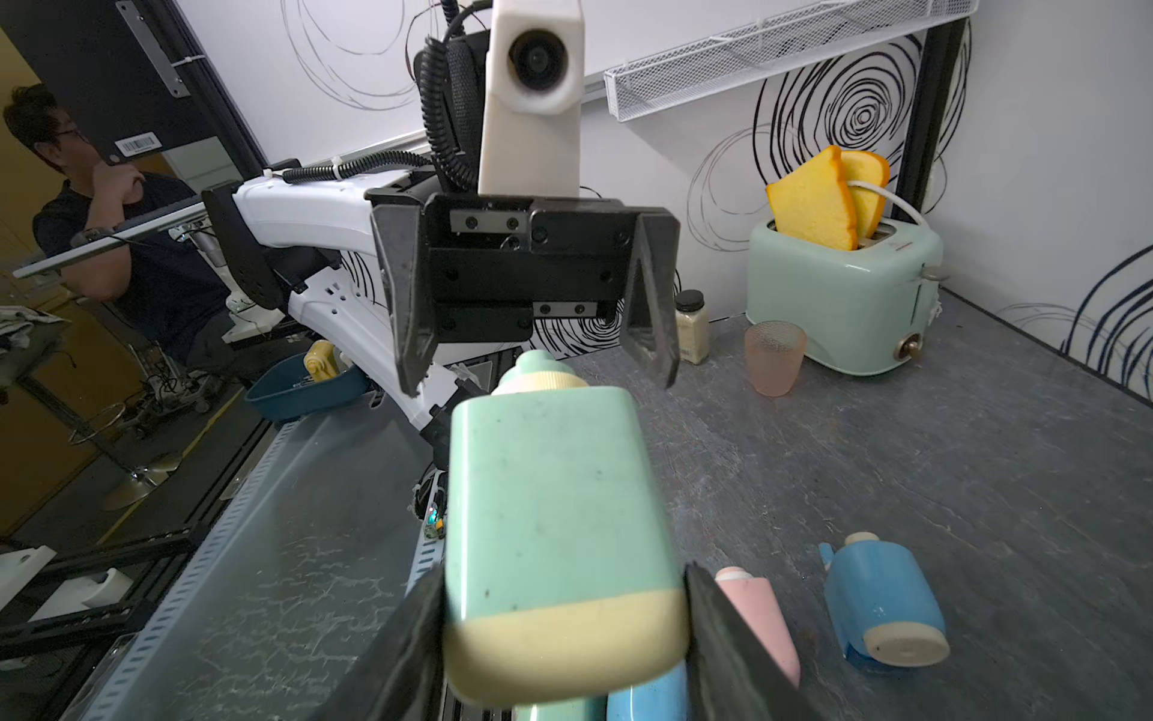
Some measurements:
Operator: Compute the real length of the pink cup. Report lengths in cm. Number only.
Robot: 9.7
Operator: So how far away from us is the pink cup in this picture (cm)? Number only.
Robot: 52.5
